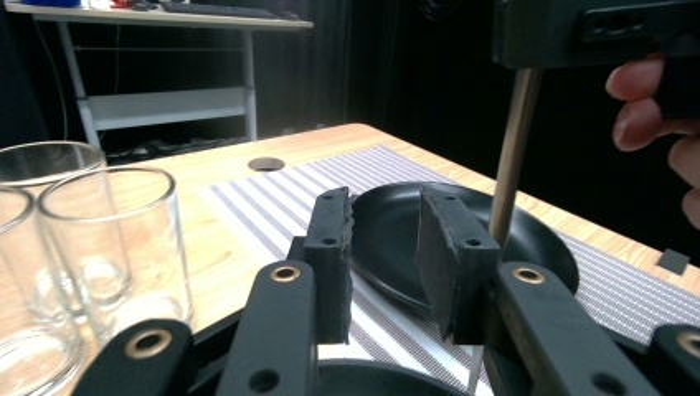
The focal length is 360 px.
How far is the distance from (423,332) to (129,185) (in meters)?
0.22

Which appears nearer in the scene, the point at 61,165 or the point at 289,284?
the point at 289,284

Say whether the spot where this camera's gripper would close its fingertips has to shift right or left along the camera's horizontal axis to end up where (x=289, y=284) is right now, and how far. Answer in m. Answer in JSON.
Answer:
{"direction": "left", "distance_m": 0.021}

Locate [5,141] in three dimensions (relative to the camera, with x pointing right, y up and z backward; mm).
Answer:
(-1244, 210, -1284)

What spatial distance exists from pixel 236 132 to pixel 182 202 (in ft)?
6.50

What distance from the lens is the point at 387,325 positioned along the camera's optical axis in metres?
0.27

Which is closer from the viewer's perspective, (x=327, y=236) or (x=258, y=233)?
(x=327, y=236)

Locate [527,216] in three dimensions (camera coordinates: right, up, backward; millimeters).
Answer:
(185, -19, -376)

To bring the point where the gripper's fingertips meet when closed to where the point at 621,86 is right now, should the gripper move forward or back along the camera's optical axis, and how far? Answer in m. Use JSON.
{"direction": "forward", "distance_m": 0.032}

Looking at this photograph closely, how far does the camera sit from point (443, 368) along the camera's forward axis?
0.24 m

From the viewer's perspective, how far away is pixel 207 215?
372 millimetres

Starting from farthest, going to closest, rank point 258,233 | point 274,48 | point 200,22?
point 274,48, point 200,22, point 258,233

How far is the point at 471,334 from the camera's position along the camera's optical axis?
8.0 centimetres

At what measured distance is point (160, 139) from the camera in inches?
79.19

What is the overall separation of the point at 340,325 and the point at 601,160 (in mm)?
1240

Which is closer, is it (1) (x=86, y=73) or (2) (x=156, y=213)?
(2) (x=156, y=213)

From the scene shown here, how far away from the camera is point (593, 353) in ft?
0.17

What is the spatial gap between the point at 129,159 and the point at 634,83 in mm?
2127

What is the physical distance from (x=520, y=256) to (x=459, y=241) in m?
0.30

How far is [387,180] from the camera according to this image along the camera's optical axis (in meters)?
0.48

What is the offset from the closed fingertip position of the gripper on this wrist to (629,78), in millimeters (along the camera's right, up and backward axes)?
(102, 56, -29)

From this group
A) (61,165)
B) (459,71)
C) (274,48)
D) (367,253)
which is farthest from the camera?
(274,48)

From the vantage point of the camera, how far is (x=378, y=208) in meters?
0.38

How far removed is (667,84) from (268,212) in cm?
33.2

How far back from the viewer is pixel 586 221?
432 mm

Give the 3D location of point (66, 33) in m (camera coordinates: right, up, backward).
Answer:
(-1.052, 0.613, -1.317)

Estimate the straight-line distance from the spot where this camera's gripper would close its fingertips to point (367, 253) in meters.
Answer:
0.21
